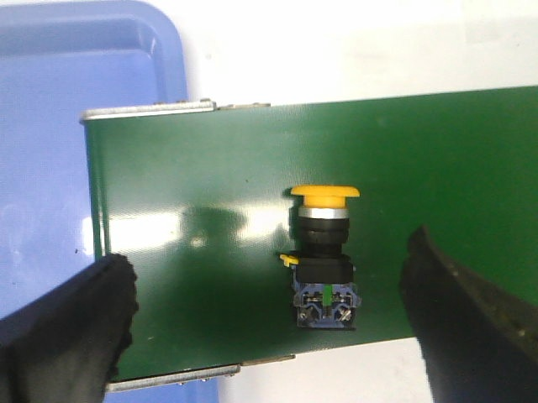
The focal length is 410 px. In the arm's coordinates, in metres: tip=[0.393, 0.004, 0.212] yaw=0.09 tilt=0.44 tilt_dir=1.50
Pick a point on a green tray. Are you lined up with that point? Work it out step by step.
Green tray: pixel (191, 199)
Where the gripper would land: (246, 257)
Offset right in the image ≈ -0.032 m
Offset up in the image ≈ 0.032 m
Image right, in the arm's axes = (cos(yaw), sin(yaw)) = (cos(0.09), sin(0.09)) = (0.996, 0.090)
Image up, in the arm's axes = (-sin(yaw), cos(yaw)) = (-0.090, 0.996)
Move = offset right × image right + offset up × image up = -0.032 × (0.996, 0.090) + 0.032 × (-0.090, 0.996) = (-0.035, 0.029) m
Target = tip + move = (0.393, 0.004) + (-0.035, 0.029) = (0.358, 0.033) m
Length of the move = √((-0.035)² + 0.029²) = 0.045 m
Lined up (within 0.02 m)? 0.045 ≥ 0.02, so no
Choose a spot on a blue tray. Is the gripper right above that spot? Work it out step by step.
Blue tray: pixel (73, 58)
Where the gripper would land: (246, 257)
Offset right in the image ≈ -0.122 m
Offset up in the image ≈ 0.128 m
Image right, in the arm's axes = (cos(yaw), sin(yaw)) = (cos(0.09), sin(0.09)) = (0.996, 0.090)
Image up, in the arm's axes = (-sin(yaw), cos(yaw)) = (-0.090, 0.996)
Move = offset right × image right + offset up × image up = -0.122 × (0.996, 0.090) + 0.128 × (-0.090, 0.996) = (-0.133, 0.117) m
Target = tip + move = (0.393, 0.004) + (-0.133, 0.117) = (0.260, 0.121) m
Length of the move = √((-0.133)² + 0.117²) = 0.177 m
Lined up (within 0.02 m)? 0.177 ≥ 0.02, so no
